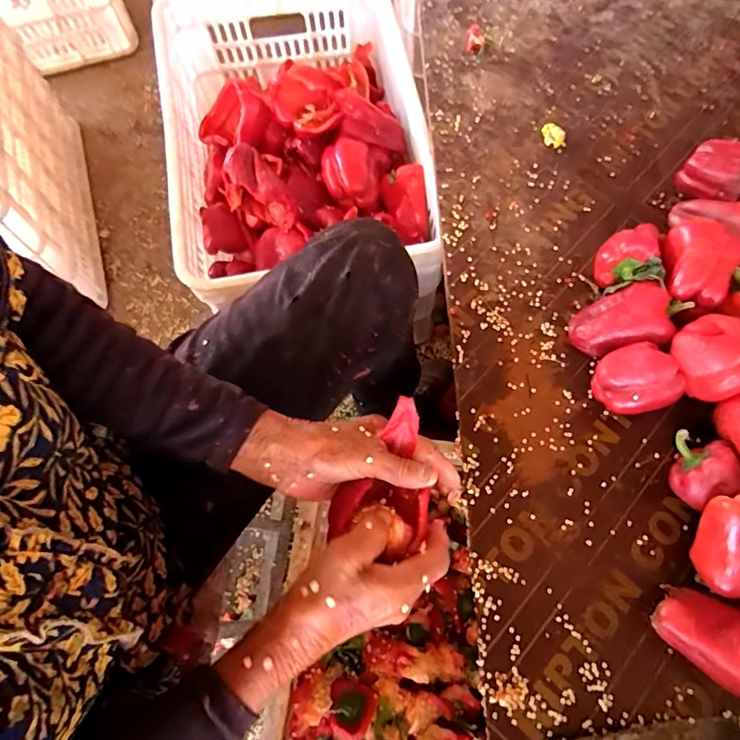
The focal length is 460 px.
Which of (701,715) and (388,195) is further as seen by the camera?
(388,195)

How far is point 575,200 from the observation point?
55.6 centimetres

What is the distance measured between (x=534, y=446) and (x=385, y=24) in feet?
2.219

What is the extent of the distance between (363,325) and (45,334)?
0.745ft

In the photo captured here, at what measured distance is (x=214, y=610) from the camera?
0.411 metres

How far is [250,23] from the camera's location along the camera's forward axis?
76.8 cm

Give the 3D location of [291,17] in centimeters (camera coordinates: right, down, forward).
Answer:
(-11.4, -53.2, 77.3)

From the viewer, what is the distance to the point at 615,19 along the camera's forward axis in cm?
67.3

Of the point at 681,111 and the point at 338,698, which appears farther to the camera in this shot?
the point at 681,111

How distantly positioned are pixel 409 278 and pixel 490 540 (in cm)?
25.3

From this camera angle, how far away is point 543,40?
2.192 ft

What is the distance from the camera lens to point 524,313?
19.80 inches

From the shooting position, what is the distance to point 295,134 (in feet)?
2.122

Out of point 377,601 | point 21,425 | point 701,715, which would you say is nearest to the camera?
point 21,425

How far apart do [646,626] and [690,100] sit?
0.653 metres

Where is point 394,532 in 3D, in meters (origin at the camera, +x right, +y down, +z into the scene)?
(0.017, 0.110, 0.302)

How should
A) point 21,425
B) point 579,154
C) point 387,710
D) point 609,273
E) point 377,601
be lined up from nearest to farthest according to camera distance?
point 21,425 → point 377,601 → point 387,710 → point 609,273 → point 579,154

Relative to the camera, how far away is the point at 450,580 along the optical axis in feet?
1.633

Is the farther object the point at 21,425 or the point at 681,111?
the point at 681,111

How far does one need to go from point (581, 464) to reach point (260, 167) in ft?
1.685

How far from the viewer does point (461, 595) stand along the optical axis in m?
0.484

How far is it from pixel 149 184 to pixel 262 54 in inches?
12.10

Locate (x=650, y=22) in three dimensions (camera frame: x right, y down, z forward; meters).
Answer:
(0.399, -0.486, 0.672)
